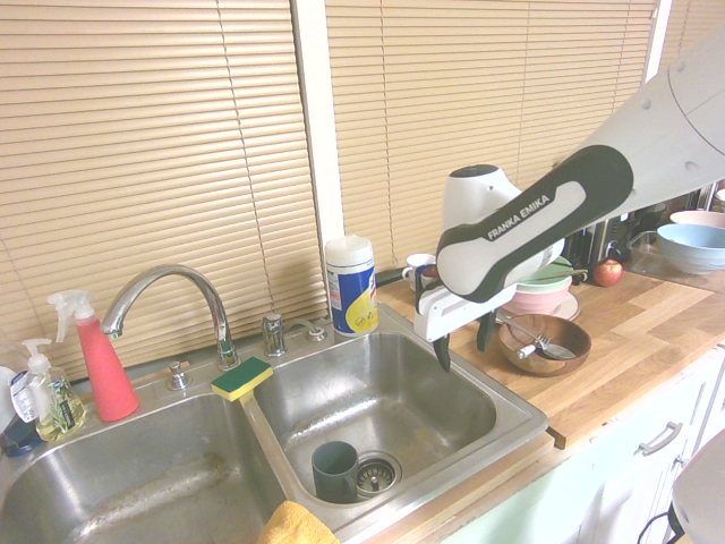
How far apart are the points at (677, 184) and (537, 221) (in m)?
0.118
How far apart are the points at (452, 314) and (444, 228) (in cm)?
14.0
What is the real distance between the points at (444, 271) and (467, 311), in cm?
19.0
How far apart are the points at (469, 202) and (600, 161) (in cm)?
22.6
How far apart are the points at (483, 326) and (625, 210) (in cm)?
41.0
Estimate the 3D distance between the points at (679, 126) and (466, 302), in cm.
39.9
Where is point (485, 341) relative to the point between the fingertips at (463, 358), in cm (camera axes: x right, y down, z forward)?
3.8, -3.1, -0.3
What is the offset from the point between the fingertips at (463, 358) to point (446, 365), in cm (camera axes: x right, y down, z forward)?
-3.8, 0.4, -3.9
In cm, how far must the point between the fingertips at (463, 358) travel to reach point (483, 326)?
6.7
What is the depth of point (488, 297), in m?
0.536
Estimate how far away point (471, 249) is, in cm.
51.5
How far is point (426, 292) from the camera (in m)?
0.674
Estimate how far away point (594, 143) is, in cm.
40.7
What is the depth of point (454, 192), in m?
0.618
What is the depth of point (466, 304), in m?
0.711
